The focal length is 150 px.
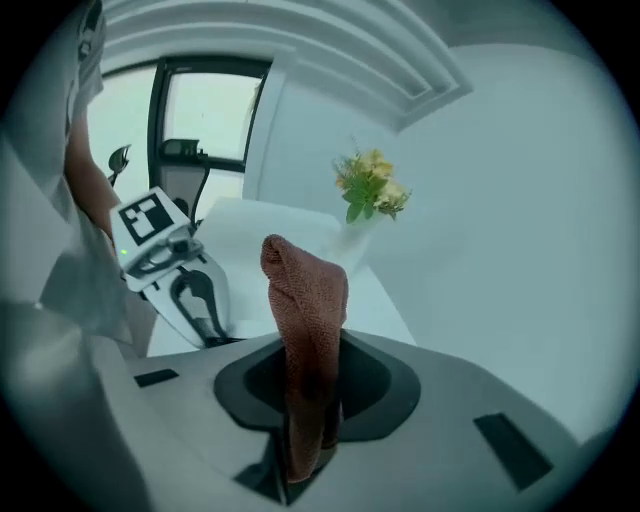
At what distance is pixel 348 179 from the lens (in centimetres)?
25.1

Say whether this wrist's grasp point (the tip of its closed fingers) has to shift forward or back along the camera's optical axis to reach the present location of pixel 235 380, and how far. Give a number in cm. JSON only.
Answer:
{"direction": "back", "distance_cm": 6.4}

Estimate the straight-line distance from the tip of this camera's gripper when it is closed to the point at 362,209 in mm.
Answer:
216

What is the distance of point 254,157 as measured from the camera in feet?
2.939

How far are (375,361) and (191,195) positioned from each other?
4.249ft

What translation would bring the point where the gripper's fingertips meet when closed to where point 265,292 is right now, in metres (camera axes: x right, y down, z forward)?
(-0.116, 0.036, 0.228)

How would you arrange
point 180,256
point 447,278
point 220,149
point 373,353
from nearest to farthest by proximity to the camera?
point 373,353
point 180,256
point 447,278
point 220,149

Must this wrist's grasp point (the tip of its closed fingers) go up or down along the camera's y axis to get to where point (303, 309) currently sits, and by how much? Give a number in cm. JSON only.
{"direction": "up", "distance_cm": 2.5}

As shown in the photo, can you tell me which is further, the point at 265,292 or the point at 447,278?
the point at 447,278

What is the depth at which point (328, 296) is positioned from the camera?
82 millimetres

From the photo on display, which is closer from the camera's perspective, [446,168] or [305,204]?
[446,168]

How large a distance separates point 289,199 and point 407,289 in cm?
103.8

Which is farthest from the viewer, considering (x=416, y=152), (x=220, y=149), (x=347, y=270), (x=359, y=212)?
(x=220, y=149)

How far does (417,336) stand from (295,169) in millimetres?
1331

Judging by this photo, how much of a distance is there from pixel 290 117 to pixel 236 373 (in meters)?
1.209

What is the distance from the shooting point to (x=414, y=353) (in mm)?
59

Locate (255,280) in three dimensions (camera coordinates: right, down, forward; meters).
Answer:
(-0.153, 0.064, 0.349)

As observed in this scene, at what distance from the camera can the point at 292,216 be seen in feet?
2.205

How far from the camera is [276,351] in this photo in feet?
0.231

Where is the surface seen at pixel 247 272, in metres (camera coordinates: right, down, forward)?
(-0.179, 0.046, 0.358)

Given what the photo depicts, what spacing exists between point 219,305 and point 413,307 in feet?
3.033

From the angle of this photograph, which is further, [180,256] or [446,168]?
[446,168]

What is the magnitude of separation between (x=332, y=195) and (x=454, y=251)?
0.914 meters

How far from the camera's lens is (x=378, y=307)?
0.413m

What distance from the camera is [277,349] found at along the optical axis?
0.236 feet

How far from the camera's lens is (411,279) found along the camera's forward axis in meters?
0.799

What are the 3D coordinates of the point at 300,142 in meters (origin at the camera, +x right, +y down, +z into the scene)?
(-0.124, -0.773, 0.900)
